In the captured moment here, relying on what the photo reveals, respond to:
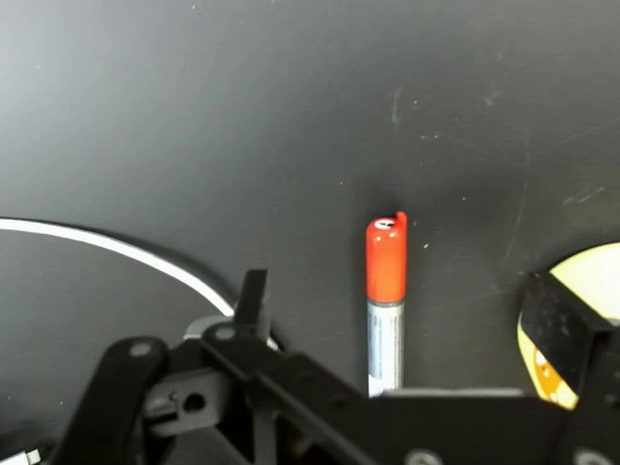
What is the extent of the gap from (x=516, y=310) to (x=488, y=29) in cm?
13.5

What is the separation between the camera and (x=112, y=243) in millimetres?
230

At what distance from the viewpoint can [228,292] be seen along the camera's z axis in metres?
0.245

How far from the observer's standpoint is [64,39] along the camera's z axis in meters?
0.196

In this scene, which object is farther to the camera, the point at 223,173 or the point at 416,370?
the point at 416,370

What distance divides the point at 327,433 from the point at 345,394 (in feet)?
0.035

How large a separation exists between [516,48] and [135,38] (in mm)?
152

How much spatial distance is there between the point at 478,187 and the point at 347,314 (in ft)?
0.300

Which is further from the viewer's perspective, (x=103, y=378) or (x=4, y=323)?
(x=4, y=323)

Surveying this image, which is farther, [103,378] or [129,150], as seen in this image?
[129,150]

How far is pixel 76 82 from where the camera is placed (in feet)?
0.666

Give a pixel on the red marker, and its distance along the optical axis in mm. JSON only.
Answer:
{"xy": [385, 281], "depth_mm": 222}

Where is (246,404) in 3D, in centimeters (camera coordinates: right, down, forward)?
(-1.4, 3.8, 10.3)

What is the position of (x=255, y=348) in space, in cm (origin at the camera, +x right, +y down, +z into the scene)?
(-1.3, 2.7, 11.0)

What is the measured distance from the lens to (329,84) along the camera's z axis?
0.196m

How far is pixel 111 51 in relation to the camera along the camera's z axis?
19.6 cm

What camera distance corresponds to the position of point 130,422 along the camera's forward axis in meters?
0.086

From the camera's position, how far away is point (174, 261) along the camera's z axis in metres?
0.239
